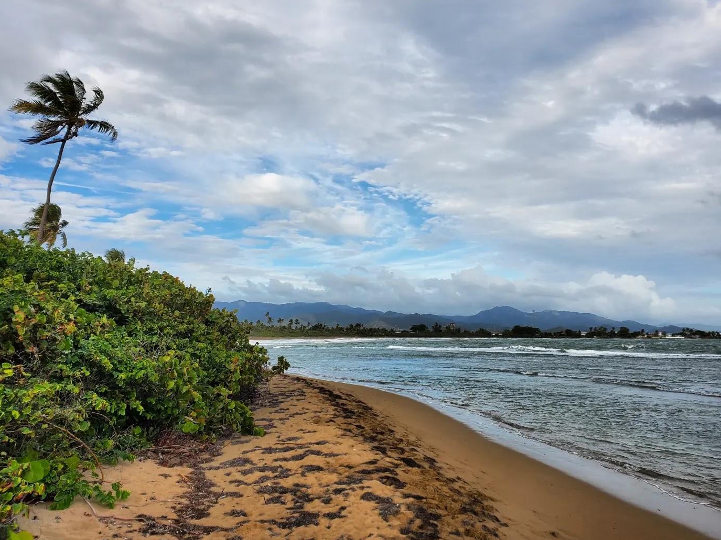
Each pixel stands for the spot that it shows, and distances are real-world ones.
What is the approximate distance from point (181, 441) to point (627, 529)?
20.7 feet

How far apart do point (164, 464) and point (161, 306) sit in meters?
2.82

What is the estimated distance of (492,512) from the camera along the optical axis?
16.6 ft

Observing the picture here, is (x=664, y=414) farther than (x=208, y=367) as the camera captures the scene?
Yes

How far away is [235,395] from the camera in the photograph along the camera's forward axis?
9.19 m

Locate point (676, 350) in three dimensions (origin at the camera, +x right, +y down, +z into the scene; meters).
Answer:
(33.98, 8.66, 42.33)

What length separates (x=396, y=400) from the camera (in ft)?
43.5

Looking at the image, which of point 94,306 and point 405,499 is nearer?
point 405,499

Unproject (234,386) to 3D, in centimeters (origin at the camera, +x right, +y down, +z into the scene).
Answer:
(-226, 210, 719)

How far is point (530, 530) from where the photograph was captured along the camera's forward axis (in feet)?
15.6

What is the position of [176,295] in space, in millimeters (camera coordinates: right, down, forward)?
(-3813, 530, 8352)

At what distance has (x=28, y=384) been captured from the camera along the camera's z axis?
13.3ft

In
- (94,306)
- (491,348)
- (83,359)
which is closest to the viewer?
(83,359)

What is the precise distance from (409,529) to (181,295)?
256 inches

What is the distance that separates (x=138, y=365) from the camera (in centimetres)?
515

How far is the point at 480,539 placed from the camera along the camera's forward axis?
4.13 metres

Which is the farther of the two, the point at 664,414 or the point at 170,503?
the point at 664,414

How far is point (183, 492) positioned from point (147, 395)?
5.28ft

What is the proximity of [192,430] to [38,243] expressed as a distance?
13.9ft

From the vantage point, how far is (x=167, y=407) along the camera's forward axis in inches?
228

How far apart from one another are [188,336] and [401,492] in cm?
531

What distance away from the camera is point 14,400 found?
372cm

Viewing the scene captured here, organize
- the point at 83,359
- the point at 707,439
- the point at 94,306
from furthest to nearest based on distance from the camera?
the point at 707,439 > the point at 94,306 > the point at 83,359
